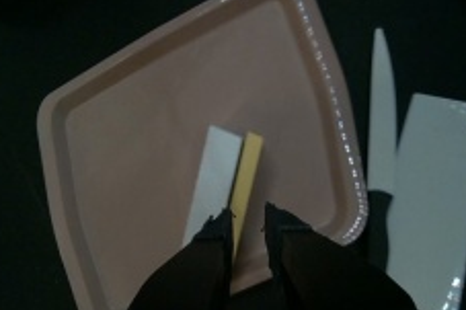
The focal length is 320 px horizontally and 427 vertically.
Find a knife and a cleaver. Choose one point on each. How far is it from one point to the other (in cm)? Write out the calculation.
Knife: pixel (376, 128), depth ≈ 20.7 cm
Cleaver: pixel (432, 189), depth ≈ 20.1 cm
Offset across the image ≈ 4.4 cm
Depth offset = 20.7 - 20.1 = 0.6 cm
Distance = √(offset across the image² + depth offset²) = √(4.4² + 0.6²) = 4.4 cm
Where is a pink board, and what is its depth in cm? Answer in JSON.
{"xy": [134, 118], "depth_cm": 23.9}
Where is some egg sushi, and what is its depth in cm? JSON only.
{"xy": [230, 173], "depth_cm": 19.0}
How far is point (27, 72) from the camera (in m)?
0.26
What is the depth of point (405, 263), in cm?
20.2
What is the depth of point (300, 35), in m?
0.22
